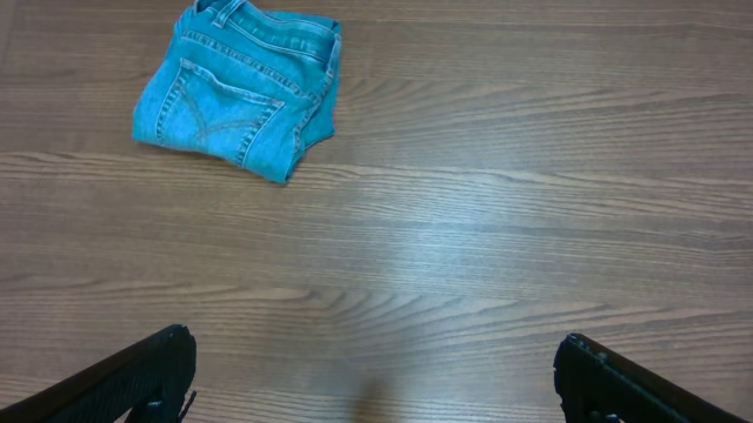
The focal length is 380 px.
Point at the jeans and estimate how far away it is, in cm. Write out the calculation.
Pixel: (237, 105)
Edges: (165, 58), (333, 109)
Apparent size = sqrt((333 - 165)^2 + (109 - 58)^2) = 176 px
True size ≈ 21.2 cm
Distance = focal length * true size / apparent size = 380 * 21.2 / 176 = 45.8 cm
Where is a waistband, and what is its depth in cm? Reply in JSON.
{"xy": [294, 35], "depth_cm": 45.4}
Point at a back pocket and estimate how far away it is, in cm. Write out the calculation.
Pixel: (215, 115)
Edges: (201, 152), (230, 85)
Apparent size = sqrt((230 - 201)^2 + (152 - 85)^2) = 73 px
True size ≈ 8.7 cm
Distance = focal length * true size / apparent size = 380 * 8.7 / 73 = 45.3 cm
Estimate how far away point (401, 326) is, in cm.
46.2
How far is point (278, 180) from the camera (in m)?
0.460
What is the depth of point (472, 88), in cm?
51.3
